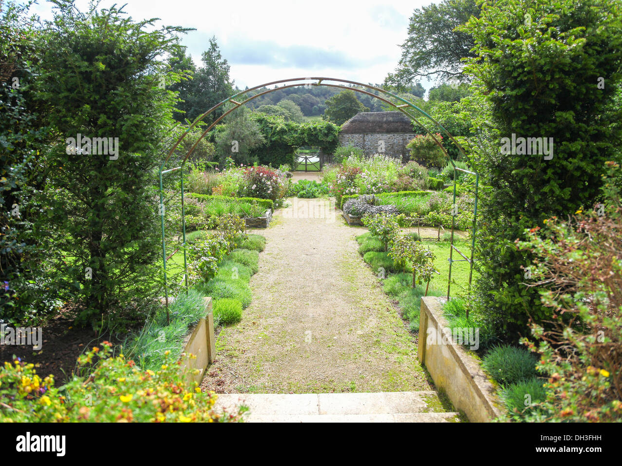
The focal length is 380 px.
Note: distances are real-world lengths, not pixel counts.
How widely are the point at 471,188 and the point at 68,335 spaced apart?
14.5ft

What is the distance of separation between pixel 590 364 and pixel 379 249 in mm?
6700

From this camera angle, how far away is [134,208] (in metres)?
3.78

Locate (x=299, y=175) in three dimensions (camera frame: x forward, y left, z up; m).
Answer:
(25.84, 0.80, 3.91)

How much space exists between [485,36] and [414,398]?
3610mm

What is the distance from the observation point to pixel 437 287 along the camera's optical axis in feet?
21.4

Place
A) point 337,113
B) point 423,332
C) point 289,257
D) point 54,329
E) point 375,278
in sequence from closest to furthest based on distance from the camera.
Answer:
point 54,329, point 423,332, point 375,278, point 289,257, point 337,113

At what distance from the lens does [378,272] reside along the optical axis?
307 inches

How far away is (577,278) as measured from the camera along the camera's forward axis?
239cm

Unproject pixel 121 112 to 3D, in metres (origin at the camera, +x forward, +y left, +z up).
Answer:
(3.76, 1.88, 1.20)

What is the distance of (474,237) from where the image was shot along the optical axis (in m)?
3.96

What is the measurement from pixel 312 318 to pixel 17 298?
3.72 metres

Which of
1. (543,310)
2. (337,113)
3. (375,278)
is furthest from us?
(337,113)

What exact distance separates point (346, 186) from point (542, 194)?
1182 cm

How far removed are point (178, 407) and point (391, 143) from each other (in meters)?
28.2

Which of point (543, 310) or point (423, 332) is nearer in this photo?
point (543, 310)

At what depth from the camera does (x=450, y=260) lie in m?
4.60

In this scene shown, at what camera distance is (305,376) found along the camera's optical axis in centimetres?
439

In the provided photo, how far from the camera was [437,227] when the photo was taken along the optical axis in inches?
455

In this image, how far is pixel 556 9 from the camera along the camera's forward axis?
316cm

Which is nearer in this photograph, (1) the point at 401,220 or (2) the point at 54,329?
(2) the point at 54,329

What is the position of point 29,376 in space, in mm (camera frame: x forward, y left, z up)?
(2336, 1743, -889)

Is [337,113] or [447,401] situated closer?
[447,401]
